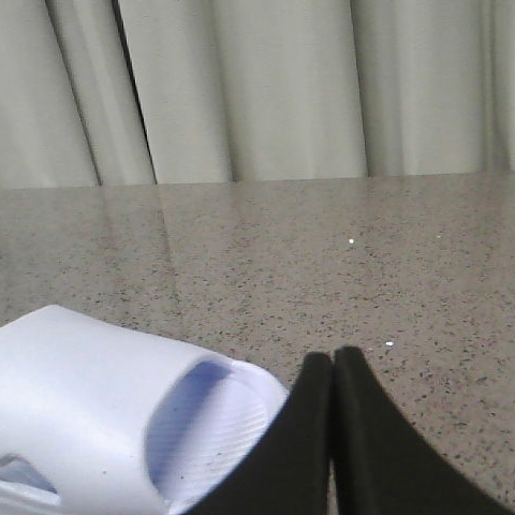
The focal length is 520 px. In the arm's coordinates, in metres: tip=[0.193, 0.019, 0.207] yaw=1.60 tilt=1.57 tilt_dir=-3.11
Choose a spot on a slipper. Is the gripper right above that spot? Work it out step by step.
Slipper: pixel (105, 407)
Where the gripper would land: below the image
Gap right in the image ≈ -0.087 m
Gap up in the image ≈ 0.063 m
Image right, in the arm's axes = (cos(yaw), sin(yaw)) = (cos(1.60), sin(1.60)) = (-0.029, 1.000)
Image up, in the arm's axes = (-sin(yaw), cos(yaw)) = (-1.000, -0.029)
Move = gap right × image right + gap up × image up = -0.087 × (-0.029, 1.000) + 0.063 × (-1.000, -0.029) = (-0.060, -0.089) m
Goal = tip + move = (0.193, 0.019) + (-0.060, -0.089) = (0.133, -0.070) m
Length of the move = √((-0.060)² + (-0.089)²) = 0.107 m
Lined up (within 0.02 m)? 0.107 ≥ 0.02, so no
